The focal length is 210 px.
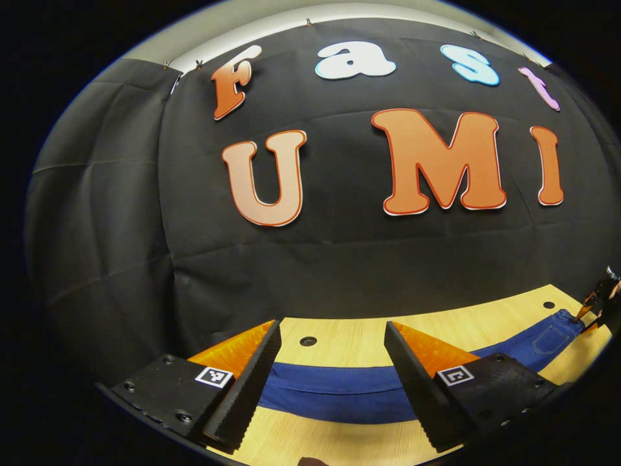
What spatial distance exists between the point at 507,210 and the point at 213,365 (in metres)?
0.727

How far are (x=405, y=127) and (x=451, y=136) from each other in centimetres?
13.4

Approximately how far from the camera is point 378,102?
1.428 ft

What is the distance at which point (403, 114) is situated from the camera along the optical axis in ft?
1.383

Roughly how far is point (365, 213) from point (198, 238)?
596mm

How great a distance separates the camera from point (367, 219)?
0.556 meters

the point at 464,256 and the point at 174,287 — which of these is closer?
the point at 464,256

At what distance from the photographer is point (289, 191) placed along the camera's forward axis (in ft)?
1.932

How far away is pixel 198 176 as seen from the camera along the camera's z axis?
64.0cm

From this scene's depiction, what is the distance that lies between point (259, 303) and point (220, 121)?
0.770m

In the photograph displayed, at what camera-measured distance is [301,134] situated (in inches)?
20.78

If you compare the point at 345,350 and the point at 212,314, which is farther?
the point at 212,314

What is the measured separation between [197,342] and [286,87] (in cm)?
115.4

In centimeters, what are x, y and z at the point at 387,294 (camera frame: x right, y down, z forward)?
(25.5, 23.7, 63.4)

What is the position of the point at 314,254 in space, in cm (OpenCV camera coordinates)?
(1.0, 7.6, 63.8)

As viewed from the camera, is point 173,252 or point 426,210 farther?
point 173,252

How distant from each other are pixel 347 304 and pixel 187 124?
98.0cm

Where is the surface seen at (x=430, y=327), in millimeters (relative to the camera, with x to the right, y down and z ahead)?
(409, 374, 562)

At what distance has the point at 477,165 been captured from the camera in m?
0.392

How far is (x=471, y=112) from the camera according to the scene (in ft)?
1.121

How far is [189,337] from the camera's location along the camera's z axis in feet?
2.259
